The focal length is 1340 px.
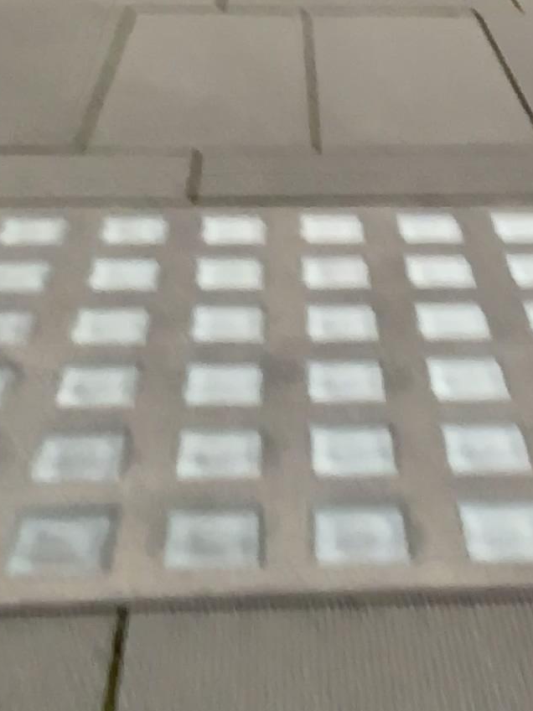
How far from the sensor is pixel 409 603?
7.41 ft

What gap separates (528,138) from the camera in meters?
4.17

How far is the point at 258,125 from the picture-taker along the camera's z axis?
13.9 ft

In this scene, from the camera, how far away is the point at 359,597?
2268 millimetres

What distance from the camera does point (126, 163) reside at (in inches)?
156

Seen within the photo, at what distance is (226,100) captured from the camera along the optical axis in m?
4.45

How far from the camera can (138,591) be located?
90.3 inches
